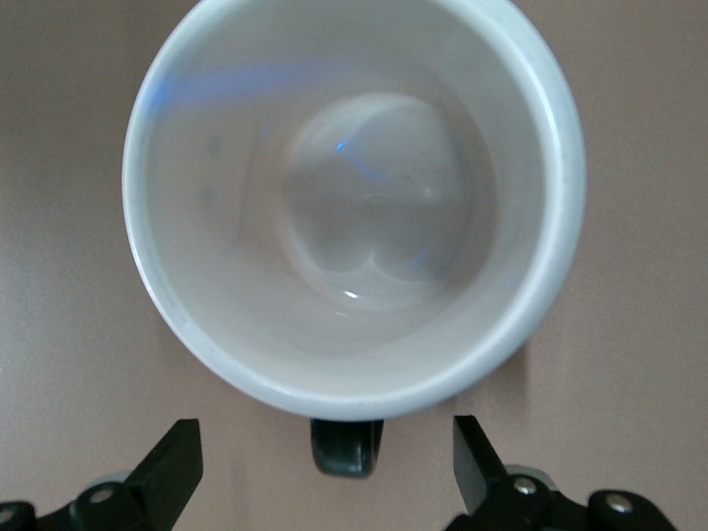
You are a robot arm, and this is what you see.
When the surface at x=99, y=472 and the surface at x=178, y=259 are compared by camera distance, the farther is the surface at x=99, y=472.
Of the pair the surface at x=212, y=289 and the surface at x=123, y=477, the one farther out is the surface at x=123, y=477.
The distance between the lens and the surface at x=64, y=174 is 18cm.
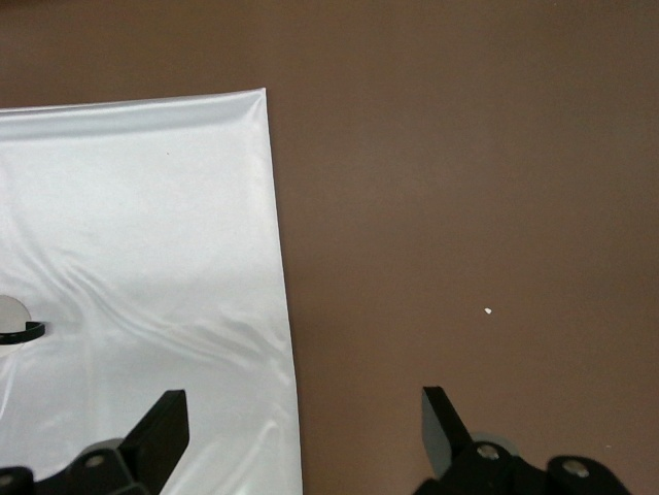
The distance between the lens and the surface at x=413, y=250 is 59cm.
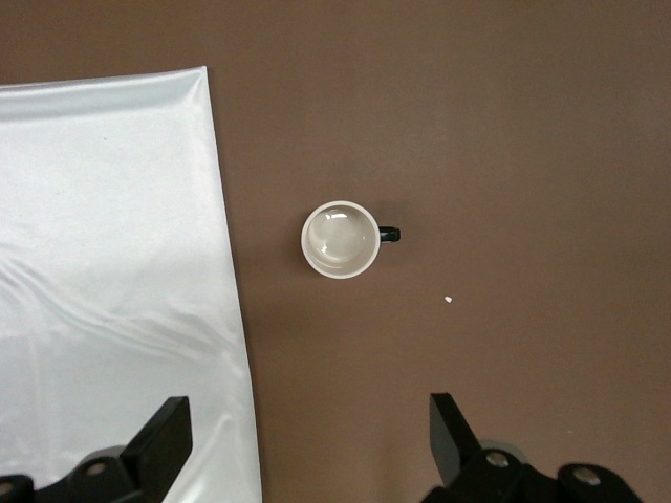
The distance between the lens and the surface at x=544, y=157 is 57cm.
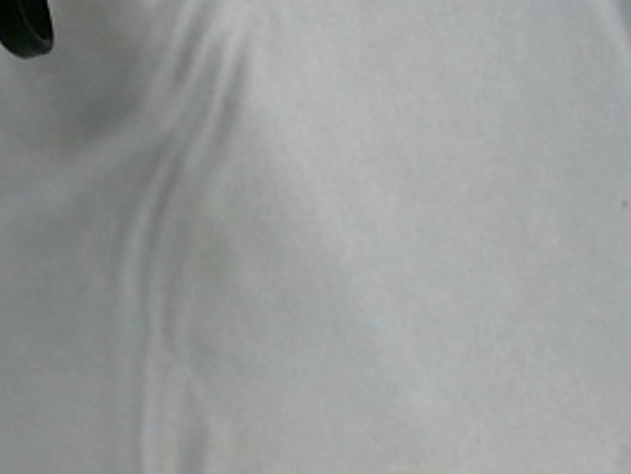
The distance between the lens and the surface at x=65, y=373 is 49cm.
